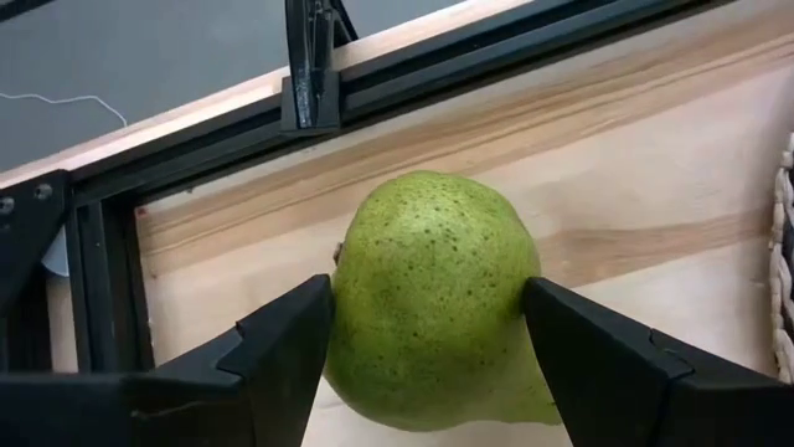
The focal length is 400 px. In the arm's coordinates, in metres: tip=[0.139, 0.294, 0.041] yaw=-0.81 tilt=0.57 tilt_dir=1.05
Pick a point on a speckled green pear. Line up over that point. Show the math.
Speckled green pear: at (432, 298)
Where the gripper would land: (436, 296)
Offset right in the image ≈ 0.001 m
Offset up in the image ≈ -0.001 m
Image right, in the arm's axes = (cos(yaw), sin(yaw)) = (cos(-0.81), sin(-0.81)) = (0.689, -0.724)
Image up, in the arm's axes = (-sin(yaw), cos(yaw)) = (0.724, 0.689)
Move = offset right · image right + offset up · image up = 0.001 · (0.689, -0.724) + (-0.001) · (0.724, 0.689) = (0.000, -0.001) m
New position = tip + move = (0.139, 0.294) + (0.000, -0.001) = (0.139, 0.293) m
Distance to move = √(0.000² + (-0.001)²) = 0.001 m
Lined up already (within 0.02 m)? 0.001 < 0.02, so yes
